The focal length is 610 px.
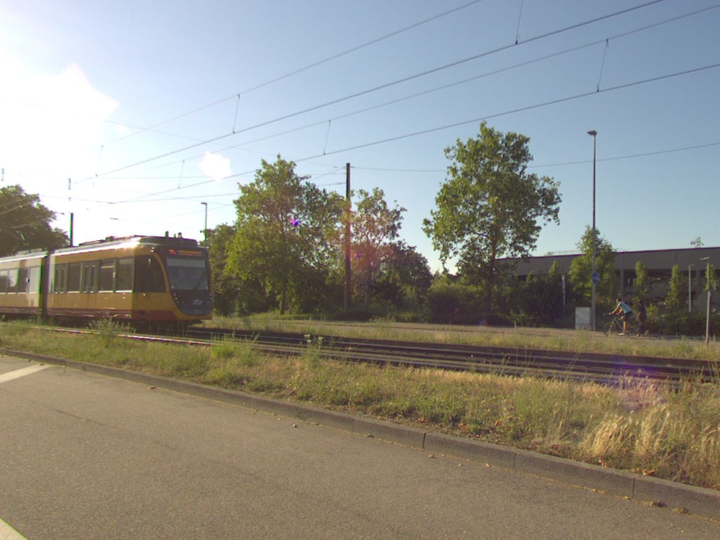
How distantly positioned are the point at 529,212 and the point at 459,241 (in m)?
4.42

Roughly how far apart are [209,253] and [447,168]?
51.5ft

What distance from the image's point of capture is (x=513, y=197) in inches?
1457

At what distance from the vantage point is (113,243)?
91.1 ft

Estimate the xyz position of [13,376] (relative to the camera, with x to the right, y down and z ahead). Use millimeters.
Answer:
(-6441, 1937, 12066)

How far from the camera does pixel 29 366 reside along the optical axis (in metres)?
13.8

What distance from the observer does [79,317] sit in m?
28.4

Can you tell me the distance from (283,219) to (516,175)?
2805cm

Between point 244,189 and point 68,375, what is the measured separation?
43043 millimetres

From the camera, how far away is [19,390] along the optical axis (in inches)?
399

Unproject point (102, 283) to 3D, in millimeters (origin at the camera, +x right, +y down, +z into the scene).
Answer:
(-11150, 577, 27838)

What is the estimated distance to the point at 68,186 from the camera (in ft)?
109

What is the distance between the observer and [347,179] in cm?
4693

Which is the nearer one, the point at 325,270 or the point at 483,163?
the point at 483,163

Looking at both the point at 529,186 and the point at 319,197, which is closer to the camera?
the point at 529,186

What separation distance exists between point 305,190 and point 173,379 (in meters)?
43.3

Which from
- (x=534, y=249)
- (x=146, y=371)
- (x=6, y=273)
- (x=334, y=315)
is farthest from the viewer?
(x=334, y=315)

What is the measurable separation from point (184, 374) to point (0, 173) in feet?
86.1

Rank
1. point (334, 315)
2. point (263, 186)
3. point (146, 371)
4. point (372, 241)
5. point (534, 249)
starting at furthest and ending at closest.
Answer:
point (263, 186)
point (334, 315)
point (372, 241)
point (534, 249)
point (146, 371)

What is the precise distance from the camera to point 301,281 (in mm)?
50006

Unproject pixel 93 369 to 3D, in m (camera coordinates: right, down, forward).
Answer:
(-4.92, 1.81, 11.86)

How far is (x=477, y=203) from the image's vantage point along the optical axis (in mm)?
39085

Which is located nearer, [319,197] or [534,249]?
[534,249]
